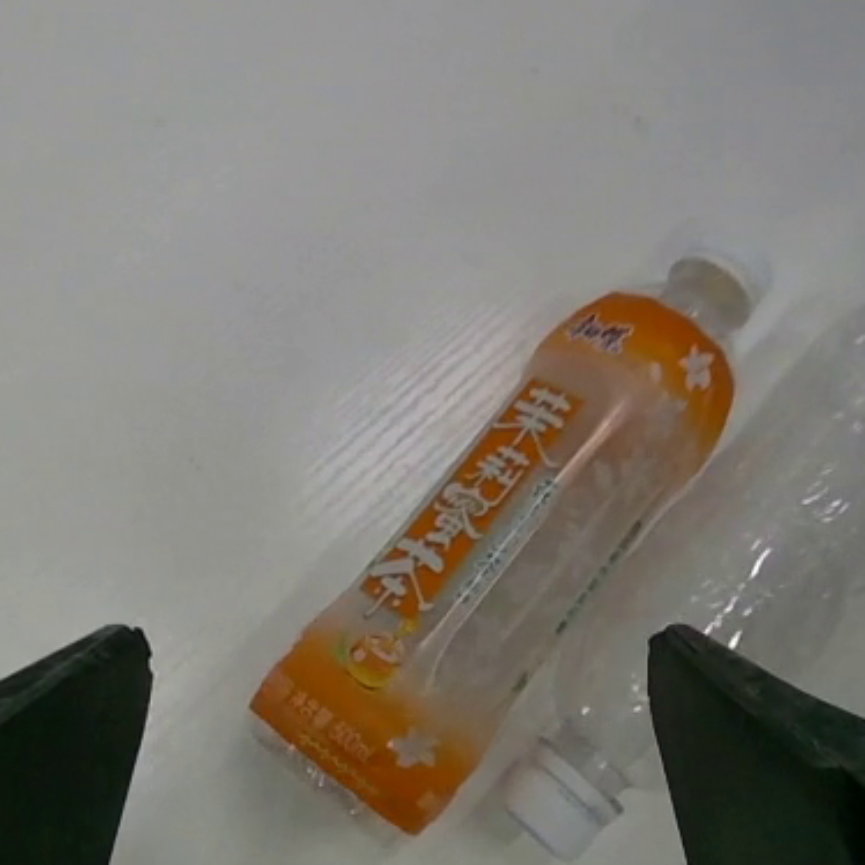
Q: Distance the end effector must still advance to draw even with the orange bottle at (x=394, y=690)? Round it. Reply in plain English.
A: In the gripper's forward direction, the gap from the tips to the orange bottle measures 0.04 metres.
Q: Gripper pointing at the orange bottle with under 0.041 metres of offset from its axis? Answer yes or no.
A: no
